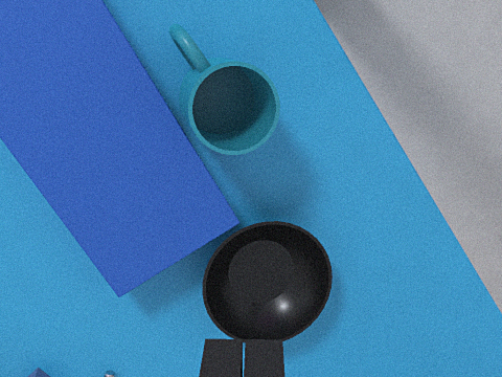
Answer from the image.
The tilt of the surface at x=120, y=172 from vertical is 90°.
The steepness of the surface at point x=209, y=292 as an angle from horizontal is 57°.
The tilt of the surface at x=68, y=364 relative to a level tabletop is 0°.
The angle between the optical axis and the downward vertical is 19°.
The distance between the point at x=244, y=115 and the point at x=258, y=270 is 140 mm.
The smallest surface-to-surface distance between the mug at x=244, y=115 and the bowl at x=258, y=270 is 70 mm.
